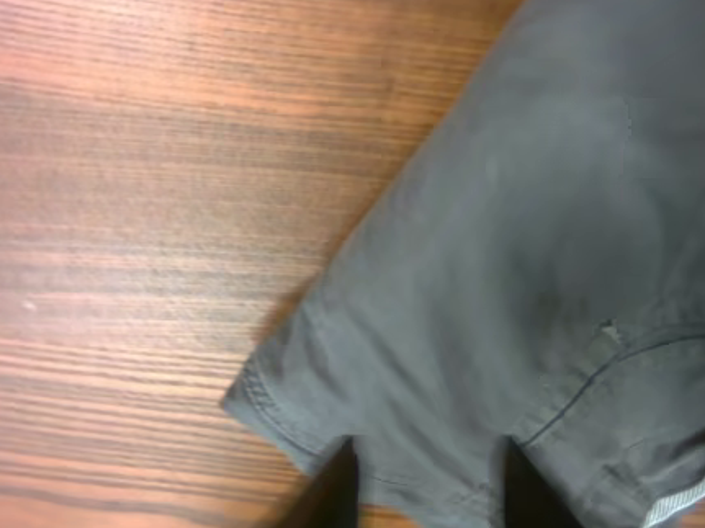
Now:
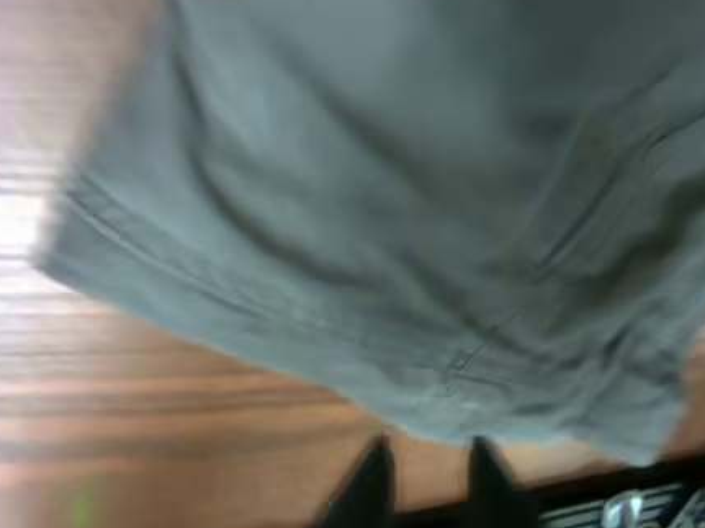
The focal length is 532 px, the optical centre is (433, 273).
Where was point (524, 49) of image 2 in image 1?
[580, 311]
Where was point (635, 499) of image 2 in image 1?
out of view
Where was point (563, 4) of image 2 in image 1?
[607, 287]
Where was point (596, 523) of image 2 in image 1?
out of view
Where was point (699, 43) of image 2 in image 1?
out of view
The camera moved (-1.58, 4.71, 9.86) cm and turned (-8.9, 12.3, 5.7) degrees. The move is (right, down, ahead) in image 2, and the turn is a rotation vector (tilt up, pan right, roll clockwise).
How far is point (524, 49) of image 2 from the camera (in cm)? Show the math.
In image 1: (580, 311)
Lens distortion: small
Without the rotation = (580, 311) rotated by (8.9, -12.3, -5.7) degrees = (461, 219)
Parallax in y = 219 − 49 = 170 px
Pixels from centre = 219 − 273 = -54 px
Depth = (focal length × move down − pixels from centre × move ahead) / parallax = (532 × 4.71 − (-54) × 9.86) / 170 = (2505.72 − (-532.44)) / 170 = 3038.16 / 170 = 17.9 cm
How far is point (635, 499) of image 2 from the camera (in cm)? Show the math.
In image 1: out of view, so can't triangulate
Depth by eye ≈ 38.1 cm
